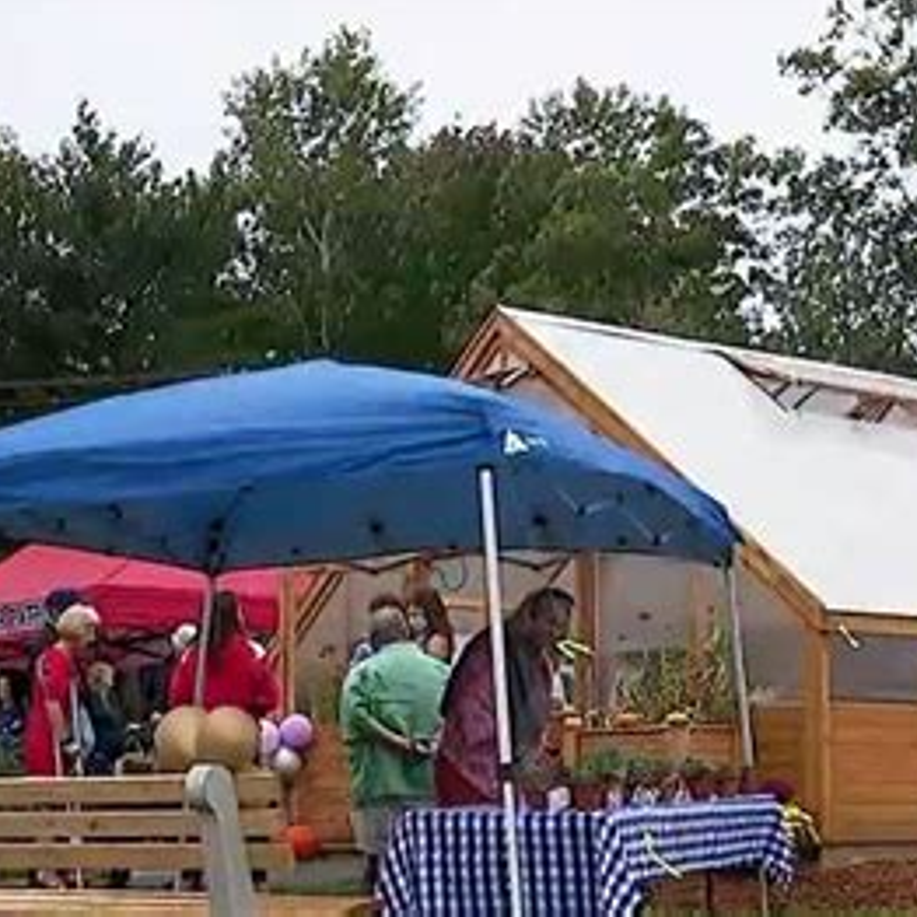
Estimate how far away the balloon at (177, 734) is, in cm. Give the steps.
Edges: (180, 706), (180, 771)
Actual span ≈ 19.6 cm
Span in the image = 771 − 706 = 65 px
Focal length ≈ 2630 px
Depth = focal length × actual span ÷ span in the image = 2630 × 19.6 ÷ 65 = 793.0 cm
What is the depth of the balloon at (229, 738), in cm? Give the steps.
Edges: (197, 740), (260, 740)
Actual span ≈ 18.7 cm
Span in the image = 260 − 197 = 63 px
Depth = focal length × actual span ÷ span in the image = 2630 × 18.7 ÷ 63 = 780.7 cm
